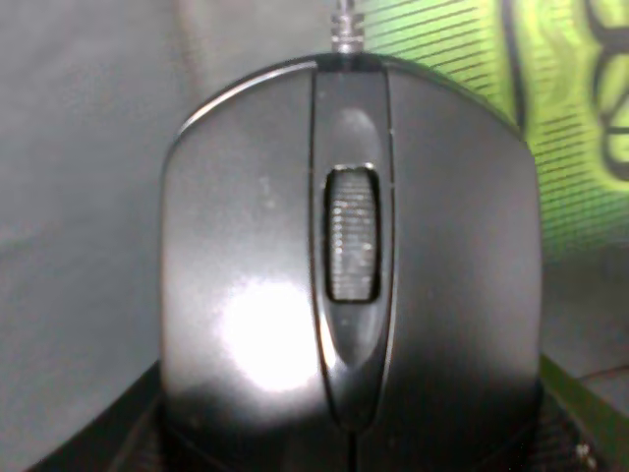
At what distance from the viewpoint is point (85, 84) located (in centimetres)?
18.7

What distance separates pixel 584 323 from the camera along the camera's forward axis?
0.235 metres

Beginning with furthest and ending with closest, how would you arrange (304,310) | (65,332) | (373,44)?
(65,332)
(373,44)
(304,310)

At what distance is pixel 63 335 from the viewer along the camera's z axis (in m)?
0.217

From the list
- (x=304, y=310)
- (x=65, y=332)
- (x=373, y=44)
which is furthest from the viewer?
(x=65, y=332)

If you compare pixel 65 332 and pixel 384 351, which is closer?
pixel 384 351

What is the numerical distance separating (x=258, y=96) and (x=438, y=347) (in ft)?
0.155

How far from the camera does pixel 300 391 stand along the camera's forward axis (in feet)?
0.290

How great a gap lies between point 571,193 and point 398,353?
0.495 ft

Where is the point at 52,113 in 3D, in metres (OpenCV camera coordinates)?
(-0.084, -0.039, 0.189)

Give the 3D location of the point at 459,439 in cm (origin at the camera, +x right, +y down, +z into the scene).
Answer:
(2.1, 3.1, 9.2)

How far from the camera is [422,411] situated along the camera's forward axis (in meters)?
0.090

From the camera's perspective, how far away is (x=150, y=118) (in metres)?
0.192

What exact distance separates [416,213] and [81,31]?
0.456ft

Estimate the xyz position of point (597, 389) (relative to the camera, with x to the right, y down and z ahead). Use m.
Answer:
(0.114, 0.062, 0.248)

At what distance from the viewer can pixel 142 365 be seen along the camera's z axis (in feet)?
0.734

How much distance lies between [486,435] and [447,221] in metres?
0.034

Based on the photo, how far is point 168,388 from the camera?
92 mm

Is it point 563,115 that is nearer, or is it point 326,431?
point 326,431

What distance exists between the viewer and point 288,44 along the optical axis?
0.187 m

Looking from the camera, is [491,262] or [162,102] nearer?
[491,262]

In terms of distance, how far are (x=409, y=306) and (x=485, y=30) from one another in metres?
0.133
